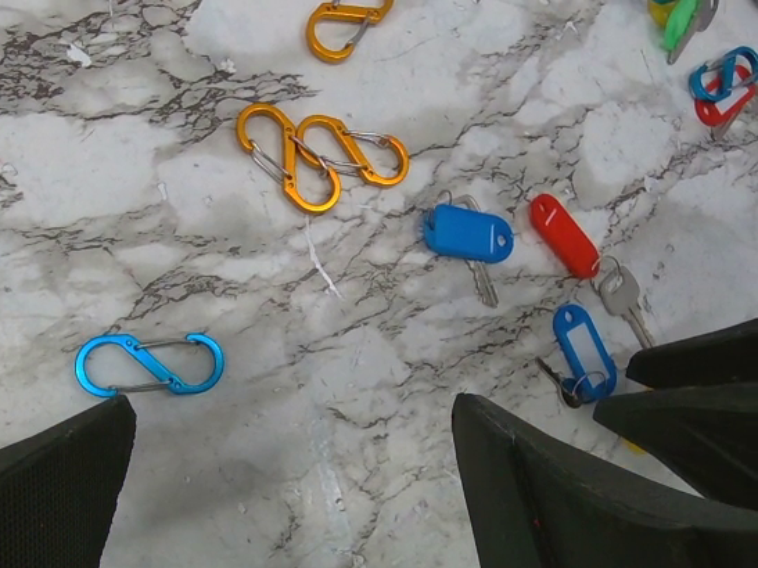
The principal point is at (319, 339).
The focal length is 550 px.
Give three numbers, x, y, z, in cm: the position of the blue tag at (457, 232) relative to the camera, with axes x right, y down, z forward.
6.1, -4.8, 23.9
